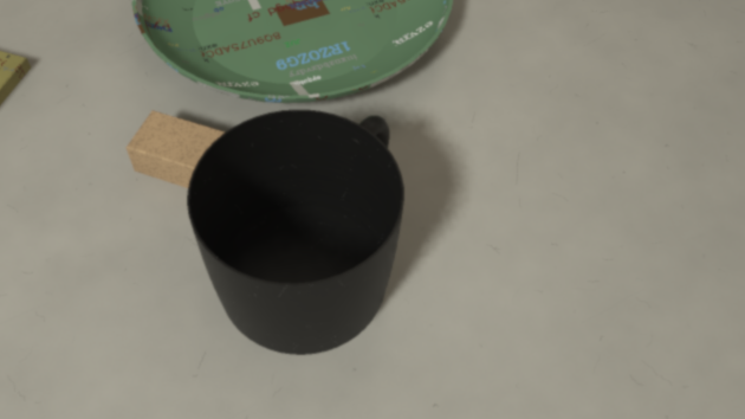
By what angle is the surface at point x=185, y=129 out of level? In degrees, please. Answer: 0 deg.
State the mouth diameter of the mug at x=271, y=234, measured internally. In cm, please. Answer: 9 cm.
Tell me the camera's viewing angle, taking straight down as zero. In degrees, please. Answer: 35 deg.
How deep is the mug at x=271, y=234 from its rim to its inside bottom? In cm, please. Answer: 7 cm.
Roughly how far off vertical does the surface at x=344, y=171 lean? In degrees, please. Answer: 3 deg.
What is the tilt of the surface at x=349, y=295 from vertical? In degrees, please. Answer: 1 deg.
